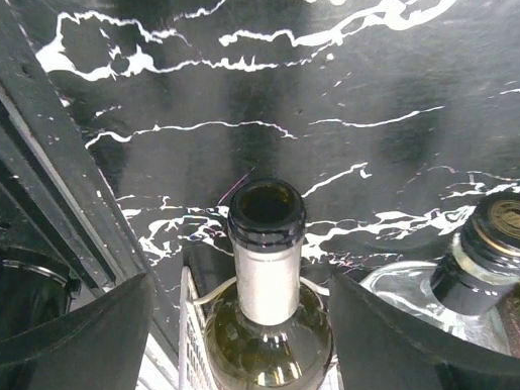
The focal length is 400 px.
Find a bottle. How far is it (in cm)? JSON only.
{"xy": [269, 335], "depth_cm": 19.2}
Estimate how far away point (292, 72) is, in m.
0.14
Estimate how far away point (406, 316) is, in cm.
10.0
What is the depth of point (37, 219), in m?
0.20
